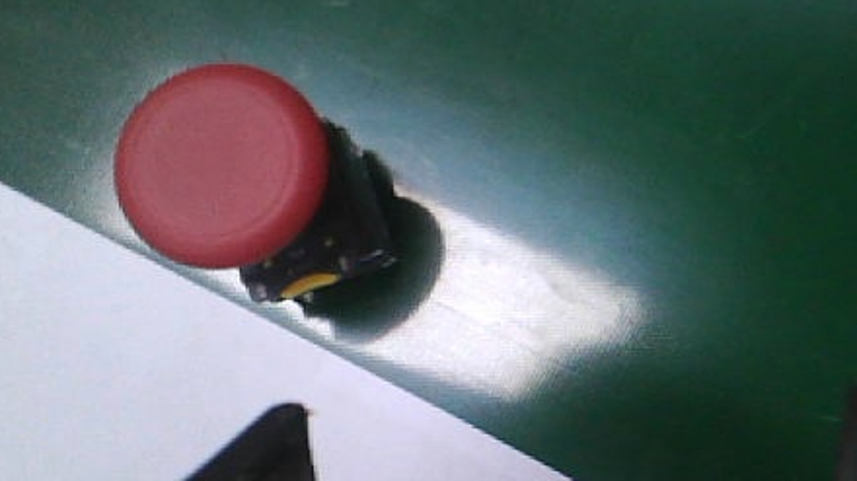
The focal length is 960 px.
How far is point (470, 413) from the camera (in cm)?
23.7
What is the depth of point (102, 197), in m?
0.244
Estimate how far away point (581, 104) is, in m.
0.248
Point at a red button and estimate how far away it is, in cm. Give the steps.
Pixel: (221, 154)
Edge pixels: (147, 240), (296, 91)
Size in pixels = sqrt((296 - 147)^2 + (240 - 91)^2) = 211 px
True size: about 3.9 cm
Depth = focal length * true size / size in pixels = 960 * 3.9 / 211 = 17.7 cm
